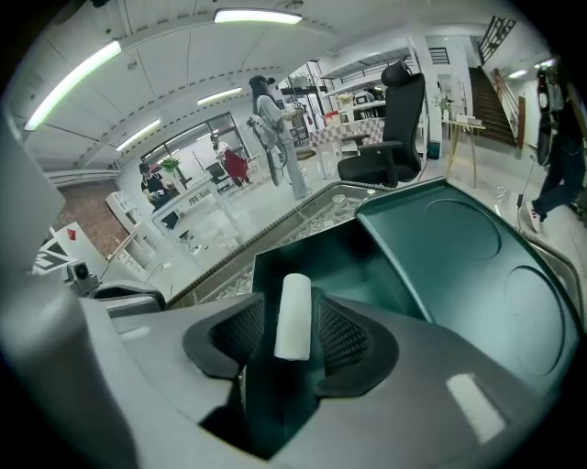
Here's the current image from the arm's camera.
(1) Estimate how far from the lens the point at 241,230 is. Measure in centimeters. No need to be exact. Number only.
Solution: 124
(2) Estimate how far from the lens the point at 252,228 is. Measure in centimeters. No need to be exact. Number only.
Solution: 175
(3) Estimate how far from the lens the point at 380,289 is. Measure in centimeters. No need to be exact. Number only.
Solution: 13
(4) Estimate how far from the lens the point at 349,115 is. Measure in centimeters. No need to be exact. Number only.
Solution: 118
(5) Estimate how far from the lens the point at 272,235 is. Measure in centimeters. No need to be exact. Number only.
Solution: 30
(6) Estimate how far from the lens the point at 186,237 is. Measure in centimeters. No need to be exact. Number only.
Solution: 234
